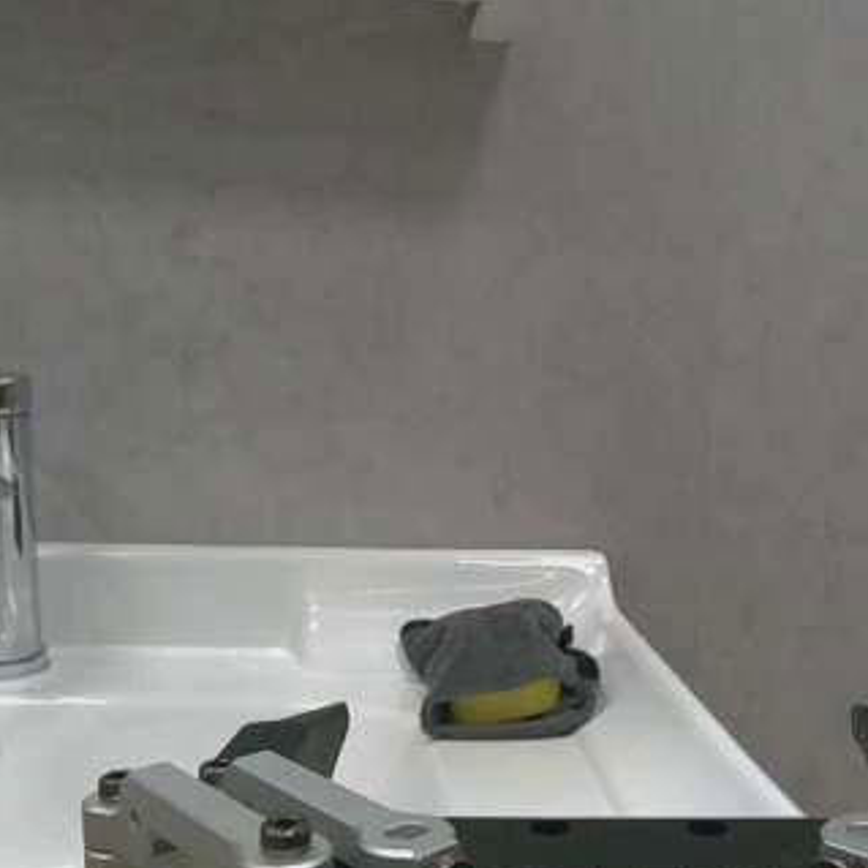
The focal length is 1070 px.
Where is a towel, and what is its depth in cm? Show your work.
Location: (502, 668)
Endpoints: (424, 688), (593, 658)
Span in the image = sqrt((593 - 424)^2 + (688 - 658)^2) = 172 px
True span: about 10.5 cm
Distance from the camera = focal length * true span / span in the image = 1070 * 10.5 / 172 = 65.3 cm
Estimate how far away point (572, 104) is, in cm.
76.1
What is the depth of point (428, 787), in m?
0.563
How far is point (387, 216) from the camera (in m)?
0.750
